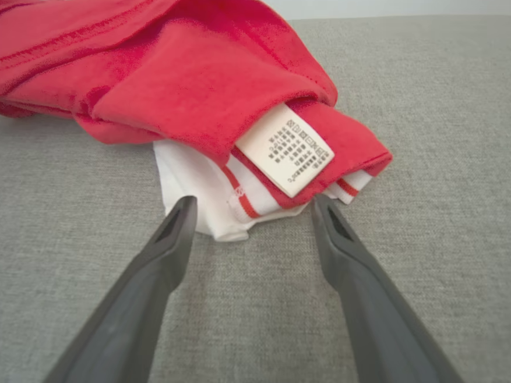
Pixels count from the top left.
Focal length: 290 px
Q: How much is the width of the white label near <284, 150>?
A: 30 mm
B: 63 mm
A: A
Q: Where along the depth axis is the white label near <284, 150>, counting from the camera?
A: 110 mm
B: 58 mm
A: A
